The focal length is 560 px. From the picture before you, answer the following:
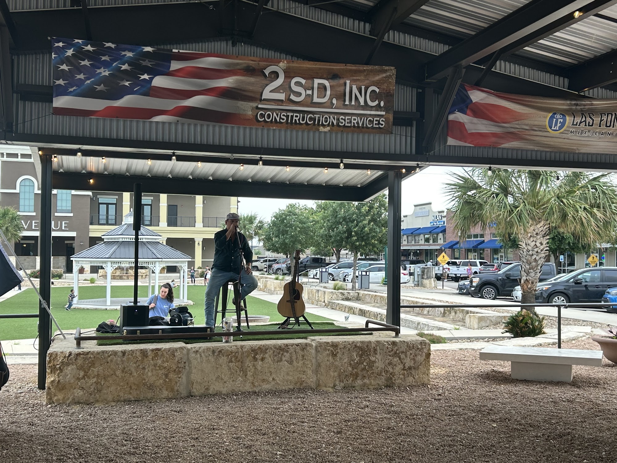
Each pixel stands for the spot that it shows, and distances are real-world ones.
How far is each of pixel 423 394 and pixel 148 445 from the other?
334 centimetres

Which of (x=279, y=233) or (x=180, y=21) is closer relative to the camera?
(x=180, y=21)

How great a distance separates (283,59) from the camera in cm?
803

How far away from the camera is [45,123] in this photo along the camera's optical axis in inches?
285

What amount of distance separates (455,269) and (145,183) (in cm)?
3427

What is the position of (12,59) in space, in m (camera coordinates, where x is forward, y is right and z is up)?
(7.05, -3.74, 2.18)

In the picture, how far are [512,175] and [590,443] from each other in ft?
37.1

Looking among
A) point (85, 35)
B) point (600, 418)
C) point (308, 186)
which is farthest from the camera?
point (308, 186)

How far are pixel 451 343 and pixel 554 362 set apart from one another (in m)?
4.19

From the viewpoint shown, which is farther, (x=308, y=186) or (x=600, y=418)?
(x=308, y=186)

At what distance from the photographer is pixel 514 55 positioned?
29.1 feet

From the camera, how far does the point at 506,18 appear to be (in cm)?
672

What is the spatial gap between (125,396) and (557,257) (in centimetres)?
3906

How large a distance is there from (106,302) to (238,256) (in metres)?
15.2

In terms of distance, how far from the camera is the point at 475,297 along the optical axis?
24.0m

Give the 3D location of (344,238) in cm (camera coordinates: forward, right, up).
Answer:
(3275, 213, -43)

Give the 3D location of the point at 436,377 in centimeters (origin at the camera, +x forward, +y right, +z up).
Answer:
(767, 176, -200)

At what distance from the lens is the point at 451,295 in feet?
85.7

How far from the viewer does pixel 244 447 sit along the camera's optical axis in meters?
4.61

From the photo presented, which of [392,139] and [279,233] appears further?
[279,233]

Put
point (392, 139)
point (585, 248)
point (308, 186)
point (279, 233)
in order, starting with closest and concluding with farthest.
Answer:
point (392, 139) → point (308, 186) → point (585, 248) → point (279, 233)

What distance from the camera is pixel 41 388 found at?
698 cm

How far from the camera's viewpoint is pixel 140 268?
3872 centimetres
